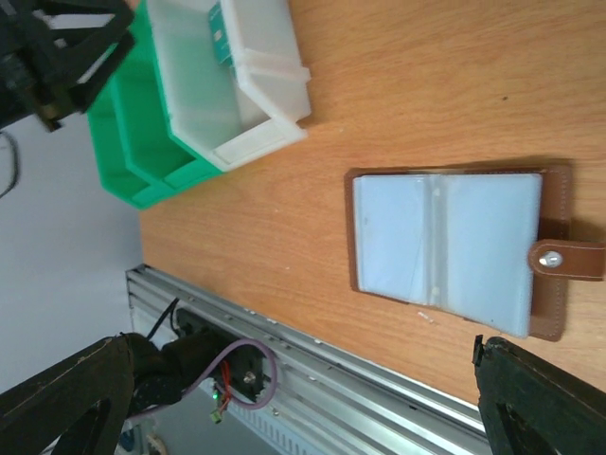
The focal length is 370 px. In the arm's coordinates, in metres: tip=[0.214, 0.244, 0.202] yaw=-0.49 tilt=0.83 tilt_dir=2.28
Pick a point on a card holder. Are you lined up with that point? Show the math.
Card holder: pixel (583, 258)
Where the gripper would land if lowered straight down: (515, 247)
Offset right in the picture ≈ 0.030 m
Offset up in the picture ≈ -0.002 m
Picture right, in the arm's axes = (cos(yaw), sin(yaw)) = (cos(-0.49), sin(-0.49)) = (0.882, -0.471)
Picture up, in the arm's axes = (-sin(yaw), cos(yaw)) = (0.471, 0.882)
Move = offset right × picture right + offset up × picture up = 0.030 × (0.882, -0.471) + (-0.002) × (0.471, 0.882) = (0.026, -0.016) m
Target = tip + move = (0.214, 0.244) + (0.026, -0.016) = (0.240, 0.228) m
Distance to move = √(0.026² + (-0.016)²) = 0.031 m
Lined up (within 0.02 m)? 0.031 ≥ 0.02, so no
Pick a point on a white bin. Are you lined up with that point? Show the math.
White bin: pixel (230, 118)
Where the gripper would land if lowered straight down: (515, 247)
Offset right in the picture ≈ -0.282 m
Offset up in the picture ≈ 0.090 m
Picture right, in the arm's axes = (cos(yaw), sin(yaw)) = (cos(-0.49), sin(-0.49)) = (0.882, -0.471)
Picture up, in the arm's axes = (-sin(yaw), cos(yaw)) = (0.471, 0.882)
Move = offset right × picture right + offset up × picture up = -0.282 × (0.882, -0.471) + 0.090 × (0.471, 0.882) = (-0.206, 0.212) m
Target = tip + move = (0.214, 0.244) + (-0.206, 0.212) = (0.008, 0.456) m
Distance to move = √((-0.206)² + 0.212²) = 0.296 m
Lined up (within 0.02 m)? 0.296 ≥ 0.02, so no
